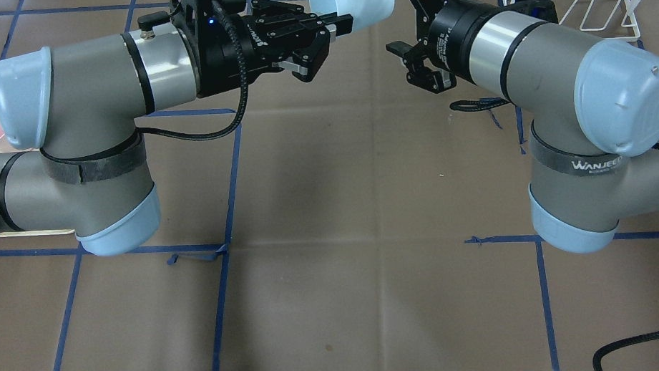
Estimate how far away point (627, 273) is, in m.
0.748
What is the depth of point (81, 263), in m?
0.798
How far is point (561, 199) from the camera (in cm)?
41.5
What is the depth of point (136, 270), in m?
0.790
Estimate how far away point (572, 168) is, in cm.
39.3
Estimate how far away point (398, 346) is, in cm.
72.2
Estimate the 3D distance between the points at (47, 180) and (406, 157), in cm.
53.2
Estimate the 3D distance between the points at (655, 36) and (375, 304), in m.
0.684
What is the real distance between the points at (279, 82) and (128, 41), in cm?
48.9
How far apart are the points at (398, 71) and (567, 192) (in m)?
0.528
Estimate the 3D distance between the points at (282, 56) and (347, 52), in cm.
45.3
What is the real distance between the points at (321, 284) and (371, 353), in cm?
12.2
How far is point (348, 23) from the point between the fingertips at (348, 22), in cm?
1.5
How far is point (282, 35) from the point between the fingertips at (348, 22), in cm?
9.5
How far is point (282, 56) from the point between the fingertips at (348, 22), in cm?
10.9
